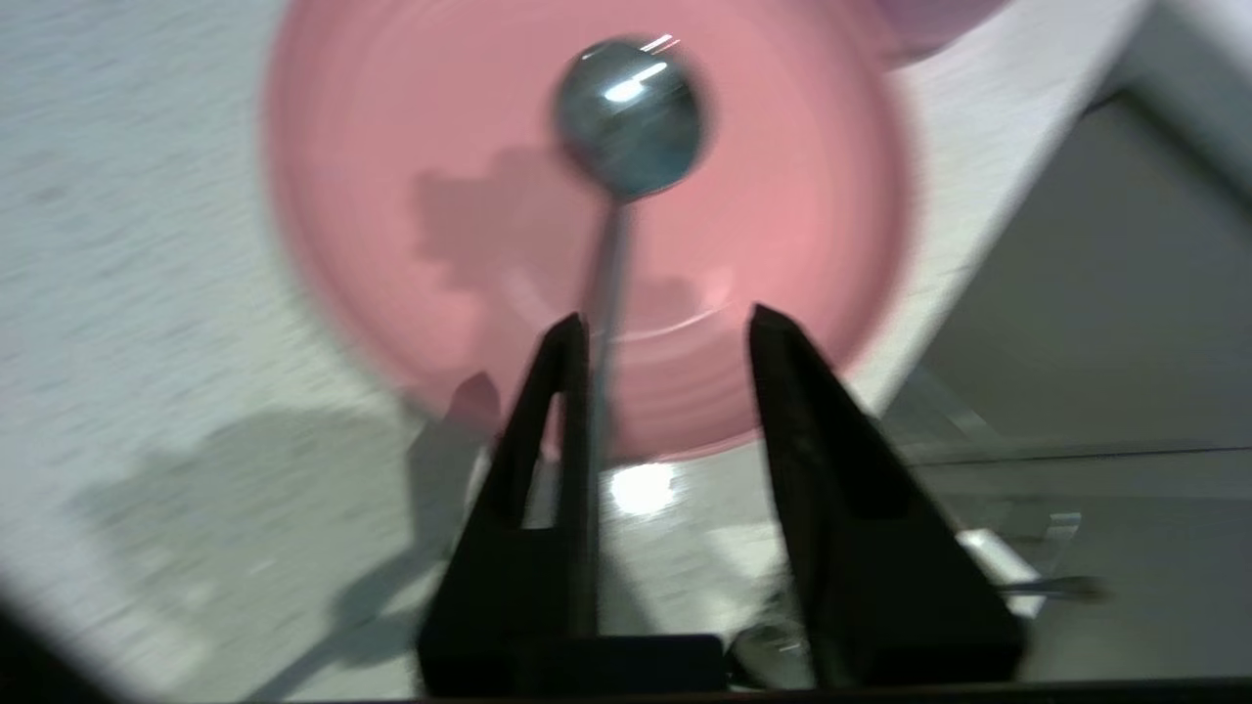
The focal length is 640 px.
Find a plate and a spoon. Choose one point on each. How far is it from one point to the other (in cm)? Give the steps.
Plate: at (782, 196), depth ≈ 21.4 cm
Spoon: at (629, 118), depth ≈ 20.5 cm
Offset in the image plane ≈ 5.6 cm
Depth offset = 21.4 - 20.5 = 0.9 cm
Distance = √(offset in the image plane² + depth offset²) = √(5.6² + 0.9²) = 5.7 cm
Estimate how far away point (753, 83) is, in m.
0.218
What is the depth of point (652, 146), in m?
0.206
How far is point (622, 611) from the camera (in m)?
0.188
